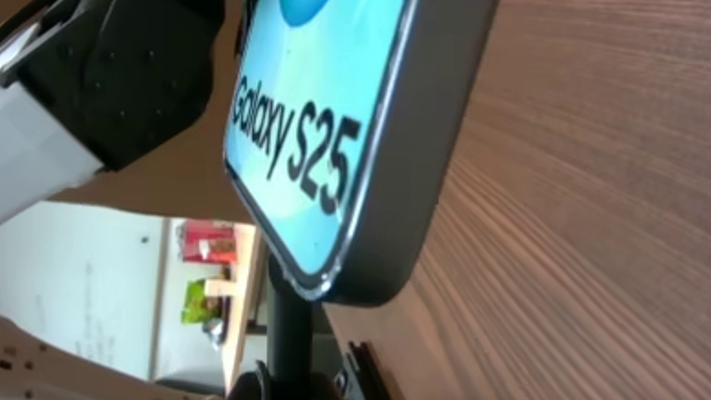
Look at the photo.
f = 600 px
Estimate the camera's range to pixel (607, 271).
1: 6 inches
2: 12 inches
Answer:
2
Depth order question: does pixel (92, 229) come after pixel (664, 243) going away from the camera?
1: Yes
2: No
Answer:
1
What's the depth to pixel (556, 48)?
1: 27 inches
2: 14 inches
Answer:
2
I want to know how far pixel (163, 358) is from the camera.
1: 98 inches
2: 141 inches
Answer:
1
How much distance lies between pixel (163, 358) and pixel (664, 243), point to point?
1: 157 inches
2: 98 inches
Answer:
2
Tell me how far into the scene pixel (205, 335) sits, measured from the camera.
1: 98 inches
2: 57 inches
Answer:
1
